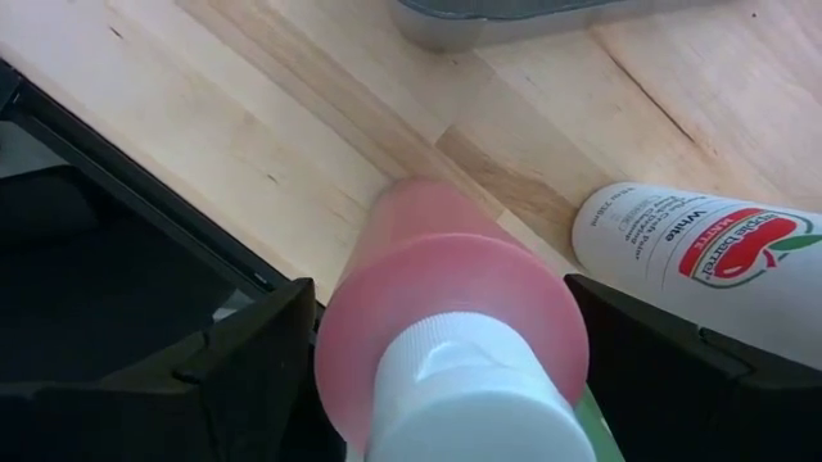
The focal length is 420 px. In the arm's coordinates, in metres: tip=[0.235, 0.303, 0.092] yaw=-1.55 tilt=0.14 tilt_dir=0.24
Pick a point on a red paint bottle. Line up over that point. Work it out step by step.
Red paint bottle: pixel (443, 347)
Going straight down, the gripper lands at: (438, 223)
Error right in the image ≈ -0.005 m
Error up in the image ≈ 0.013 m (measured in the arm's xy plane; from this camera angle, the point appears below the landing spot)
Image right, in the arm's axes = (cos(yaw), sin(yaw)) = (cos(-1.55), sin(-1.55)) = (0.021, -1.000)
Image up, in the arm's axes = (-sin(yaw), cos(yaw)) = (1.000, 0.021)
Move = error right * image right + error up * image up = -0.005 * (0.021, -1.000) + 0.013 * (1.000, 0.021) = (0.013, 0.005) m
Target = tip + move = (0.235, 0.303) + (0.013, 0.005) = (0.248, 0.308) m
Length of the move = sqrt(0.013^2 + 0.005^2) = 0.014 m
Lined up already (within 0.02 m)? 0.014 < 0.02, so yes
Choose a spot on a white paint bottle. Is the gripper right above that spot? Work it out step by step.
White paint bottle: pixel (700, 263)
Going straight down, the gripper lands at: (438, 223)
Error right in the image ≈ 0.072 m
Error up in the image ≈ 0.007 m (measured in the arm's xy plane; from this camera angle, the point appears below the landing spot)
Image right, in the arm's axes = (cos(yaw), sin(yaw)) = (cos(-1.55), sin(-1.55)) = (0.021, -1.000)
Image up, in the arm's axes = (-sin(yaw), cos(yaw)) = (1.000, 0.021)
Move = error right * image right + error up * image up = 0.072 * (0.021, -1.000) + 0.007 * (1.000, 0.021) = (0.009, -0.072) m
Target = tip + move = (0.235, 0.303) + (0.009, -0.072) = (0.244, 0.231) m
Length of the move = sqrt(0.009^2 + (-0.072)^2) = 0.073 m
Lined up (within 0.02 m)? 0.073 >= 0.02, so no
